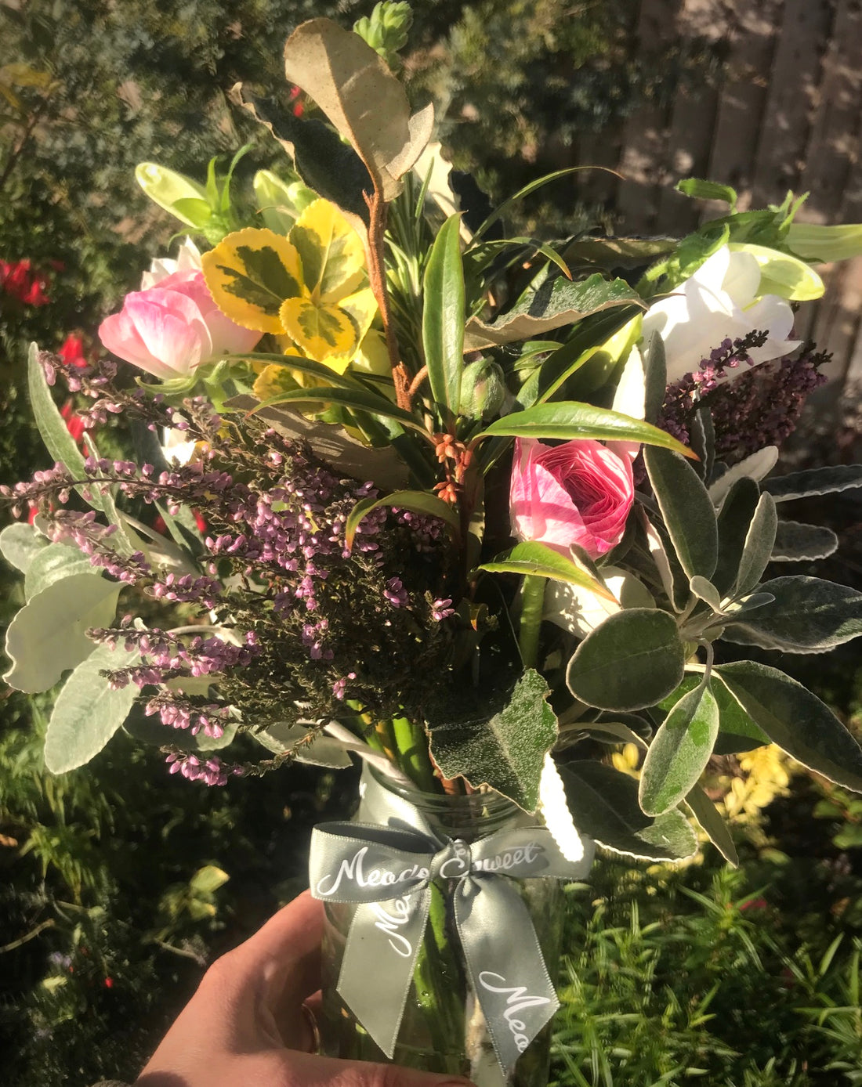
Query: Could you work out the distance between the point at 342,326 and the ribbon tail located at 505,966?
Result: That's roughly 24.3 centimeters.
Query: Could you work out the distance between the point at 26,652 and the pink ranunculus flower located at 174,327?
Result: That's roughly 11.4 centimeters.
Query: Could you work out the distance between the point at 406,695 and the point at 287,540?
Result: That's roughly 6.6 centimeters.
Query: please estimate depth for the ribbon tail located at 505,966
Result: Close to 39.9 centimeters.
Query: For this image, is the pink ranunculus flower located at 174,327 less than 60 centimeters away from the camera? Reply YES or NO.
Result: YES
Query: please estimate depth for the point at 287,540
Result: The camera is 29.7 centimeters from the point at 287,540.
